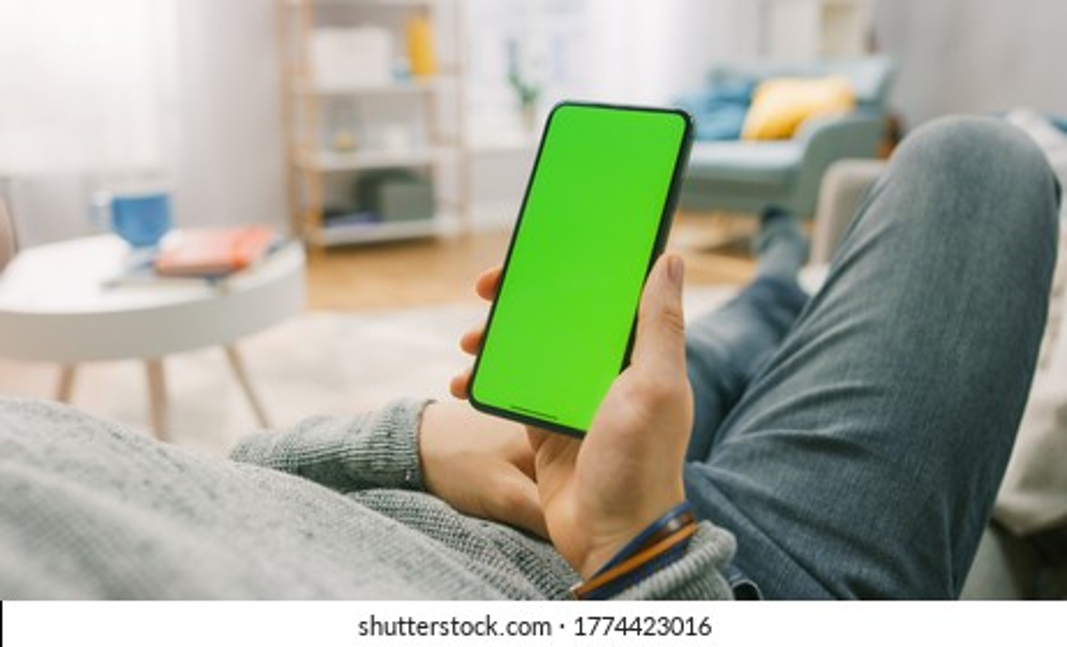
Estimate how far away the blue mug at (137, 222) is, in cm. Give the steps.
Edge pixels: (110, 219), (172, 219)
Physical span ≈ 8.9 cm
Span in pixels = 172 - 110 = 62 px
Focal length ≈ 960 px
Depth = focal length * physical span / span in pixels = 960 * 8.9 / 62 = 137.8 cm
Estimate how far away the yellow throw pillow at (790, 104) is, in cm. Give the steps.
Edge pixels: (747, 109), (854, 106)
Physical span ≈ 35.5 cm
Span in pixels = sqrt((854 - 747)^2 + (109 - 106)^2) = 107 px
Depth = focal length * physical span / span in pixels = 960 * 35.5 / 107 = 318.5 cm
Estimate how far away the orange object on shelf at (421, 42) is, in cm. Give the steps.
Edge pixels: (418, 15), (423, 77)
Physical span ≈ 21.8 cm
Span in pixels = sqrt((423 - 418)^2 + (77 - 15)^2) = 62 px
Depth = focal length * physical span / span in pixels = 960 * 21.8 / 62 = 337.5 cm
